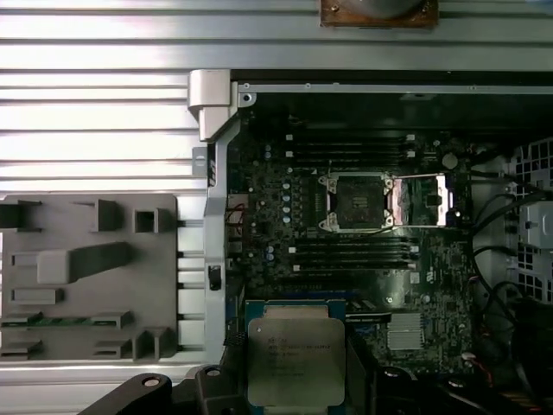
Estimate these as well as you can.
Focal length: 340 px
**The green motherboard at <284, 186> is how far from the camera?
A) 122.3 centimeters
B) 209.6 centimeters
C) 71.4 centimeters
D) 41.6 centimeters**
D

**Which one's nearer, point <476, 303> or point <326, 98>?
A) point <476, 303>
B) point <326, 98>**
B

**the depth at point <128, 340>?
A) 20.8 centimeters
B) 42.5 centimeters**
B

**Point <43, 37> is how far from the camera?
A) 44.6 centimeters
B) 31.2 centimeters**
A

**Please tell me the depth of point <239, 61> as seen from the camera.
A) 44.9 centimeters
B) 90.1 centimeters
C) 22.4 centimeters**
A

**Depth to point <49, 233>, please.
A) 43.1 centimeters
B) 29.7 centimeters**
A

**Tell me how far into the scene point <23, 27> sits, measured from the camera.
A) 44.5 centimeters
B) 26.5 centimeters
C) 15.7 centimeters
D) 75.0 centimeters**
A

